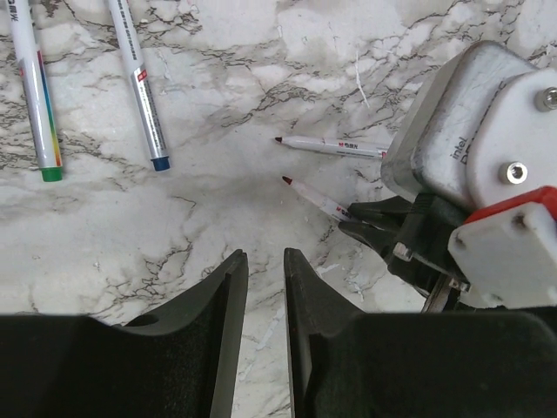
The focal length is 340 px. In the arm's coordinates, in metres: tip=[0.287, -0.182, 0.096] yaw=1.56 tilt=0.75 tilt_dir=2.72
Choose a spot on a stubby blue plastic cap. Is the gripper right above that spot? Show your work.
Stubby blue plastic cap: pixel (161, 165)
Spot straight below the gripper: (226, 219)
Gap right in the image ≈ -0.038 m
Gap up in the image ≈ 0.037 m
Image right, in the arm's axes = (cos(yaw), sin(yaw)) = (cos(1.56), sin(1.56)) = (0.011, 1.000)
Image up, in the arm's axes = (-sin(yaw), cos(yaw)) = (-1.000, 0.011)
Move = gap right · image right + gap up · image up = -0.038 · (0.011, 1.000) + 0.037 · (-1.000, 0.011) = (-0.037, -0.038) m
Goal = tip + move = (0.287, -0.182) + (-0.037, -0.038) = (0.250, -0.220) m
Distance to move = √((-0.037)² + (-0.038)²) = 0.053 m
Lined up (within 0.02 m)? 0.053 ≥ 0.02, so no
